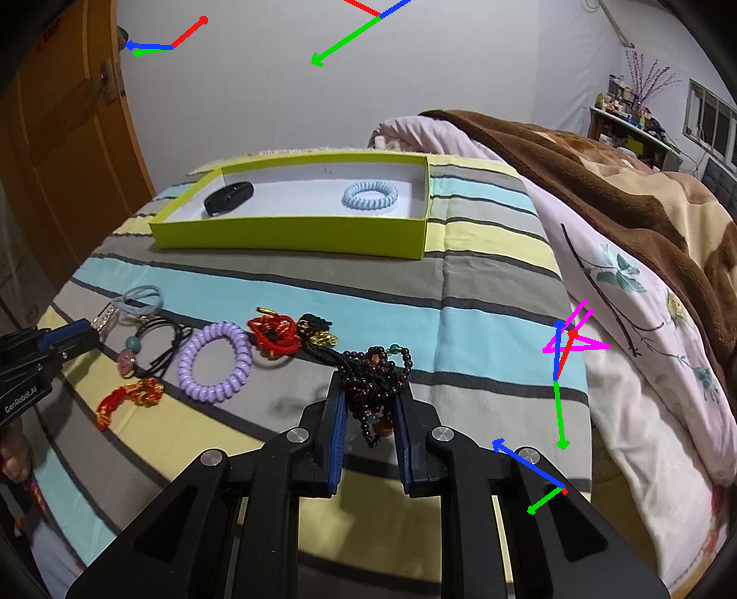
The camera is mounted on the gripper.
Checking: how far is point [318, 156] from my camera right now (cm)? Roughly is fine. 30 cm.
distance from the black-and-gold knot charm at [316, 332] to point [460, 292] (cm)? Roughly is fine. 9 cm.
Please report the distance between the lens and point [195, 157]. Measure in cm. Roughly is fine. 102 cm.
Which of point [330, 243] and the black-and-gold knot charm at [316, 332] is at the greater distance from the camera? Point [330, 243].
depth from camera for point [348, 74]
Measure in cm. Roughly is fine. 94 cm.
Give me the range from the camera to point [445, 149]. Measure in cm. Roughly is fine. 48 cm.
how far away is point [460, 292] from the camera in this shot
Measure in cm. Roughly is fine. 18 cm.
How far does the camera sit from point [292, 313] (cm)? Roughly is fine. 18 cm.
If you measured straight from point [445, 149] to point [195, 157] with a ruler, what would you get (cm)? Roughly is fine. 118 cm.
